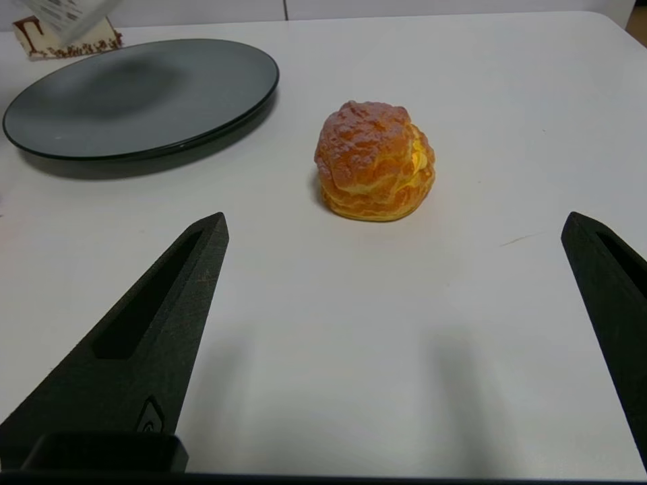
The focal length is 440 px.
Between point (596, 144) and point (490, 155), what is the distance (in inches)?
3.36

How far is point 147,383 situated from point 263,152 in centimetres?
29.3

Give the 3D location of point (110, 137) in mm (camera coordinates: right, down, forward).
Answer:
(-178, -88, 382)

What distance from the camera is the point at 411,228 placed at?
28.1cm

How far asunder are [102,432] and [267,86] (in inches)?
14.49

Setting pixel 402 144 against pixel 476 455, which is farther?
pixel 402 144

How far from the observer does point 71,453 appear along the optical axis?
0.225ft

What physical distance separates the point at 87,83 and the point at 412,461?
46.7 cm

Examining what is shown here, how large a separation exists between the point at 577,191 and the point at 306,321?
208 mm

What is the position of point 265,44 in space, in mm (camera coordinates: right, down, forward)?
(-69, -239, 540)

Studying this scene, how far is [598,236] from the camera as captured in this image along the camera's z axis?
112 mm

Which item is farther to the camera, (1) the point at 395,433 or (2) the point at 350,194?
(2) the point at 350,194

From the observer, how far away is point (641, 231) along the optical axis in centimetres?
25.8

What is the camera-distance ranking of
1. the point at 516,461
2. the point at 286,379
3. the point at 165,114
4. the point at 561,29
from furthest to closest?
the point at 561,29 → the point at 165,114 → the point at 286,379 → the point at 516,461

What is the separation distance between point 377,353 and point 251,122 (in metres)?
0.26

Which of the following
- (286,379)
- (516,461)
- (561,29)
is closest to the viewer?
(516,461)

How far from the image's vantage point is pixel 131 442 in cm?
7.0

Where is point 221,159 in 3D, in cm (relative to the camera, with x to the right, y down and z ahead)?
(-8.1, -6.6, 35.9)

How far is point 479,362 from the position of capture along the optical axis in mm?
209

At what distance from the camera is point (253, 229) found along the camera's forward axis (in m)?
0.30

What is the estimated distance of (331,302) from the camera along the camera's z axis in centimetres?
24.5

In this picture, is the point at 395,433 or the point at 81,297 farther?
the point at 81,297

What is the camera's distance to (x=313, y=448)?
0.19 metres
